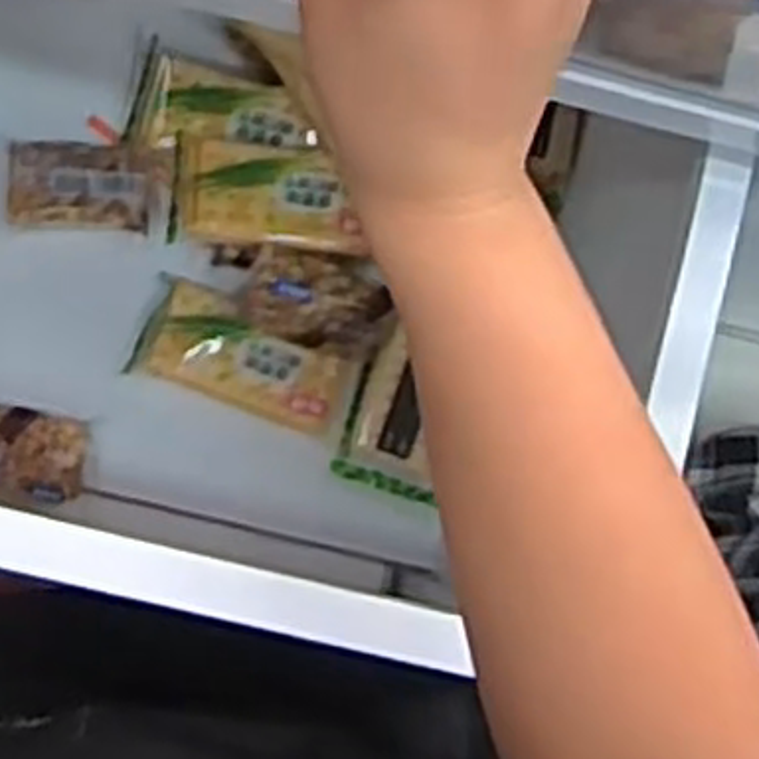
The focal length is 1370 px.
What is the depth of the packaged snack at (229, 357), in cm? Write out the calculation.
Edges: (145, 323), (344, 391)
Actual span: about 12.0 cm
Span in the image = sqrt((344 - 145)^2 + (391 - 323)^2) = 210 px
Distance from the camera = focal length * actual span / span in the image = 1370 * 12.0 / 210 = 78.3 cm
